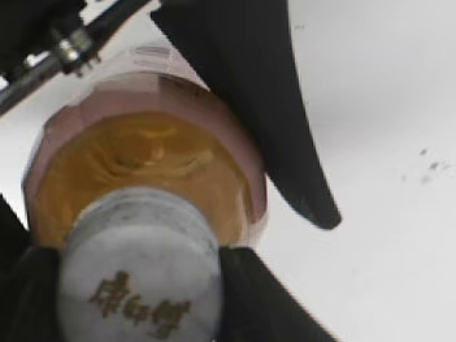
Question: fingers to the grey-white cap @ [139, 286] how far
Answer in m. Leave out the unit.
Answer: 0.014

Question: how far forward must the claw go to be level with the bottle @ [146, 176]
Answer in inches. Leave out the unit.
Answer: 1.1

